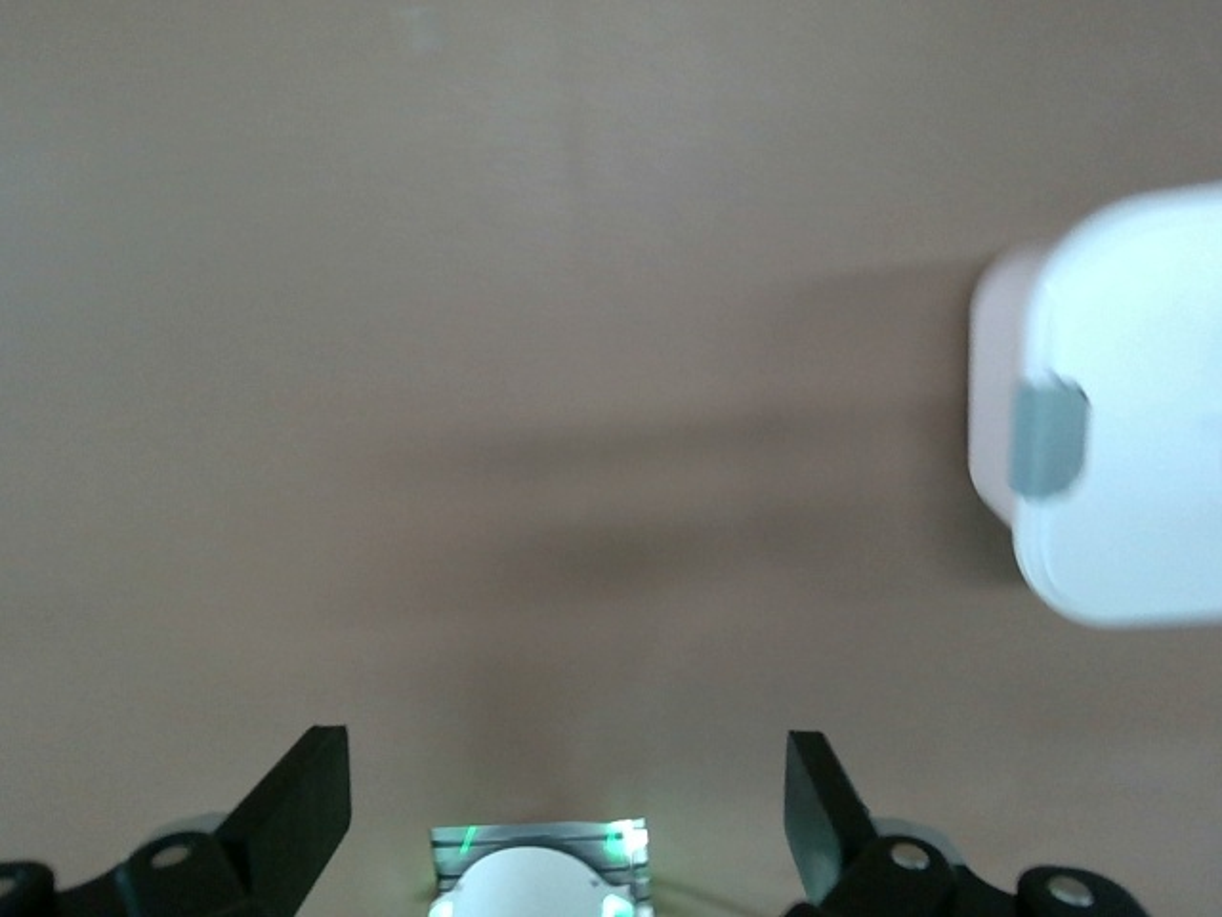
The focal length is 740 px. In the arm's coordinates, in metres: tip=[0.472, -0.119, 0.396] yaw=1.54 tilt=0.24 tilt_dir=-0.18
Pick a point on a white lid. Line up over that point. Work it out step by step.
White lid: at (1117, 514)
Going straight down, the gripper lands at: (620, 380)
Offset right in the image: about 0.281 m
Offset up in the image: about -0.050 m
Image right, in the arm's axes = (cos(yaw), sin(yaw)) = (cos(1.54), sin(1.54)) = (0.031, 1.000)
Image up, in the arm's axes = (-sin(yaw), cos(yaw)) = (-1.000, 0.031)
Move = offset right * image right + offset up * image up = 0.281 * (0.031, 1.000) + (-0.050) * (-1.000, 0.031) = (0.059, 0.279) m
Goal = tip + move = (0.472, -0.119) + (0.059, 0.279) = (0.531, 0.160) m
Length of the move = sqrt(0.059^2 + 0.279^2) = 0.285 m
Already lined up (within 0.02 m)? 0.285 >= 0.02, so no
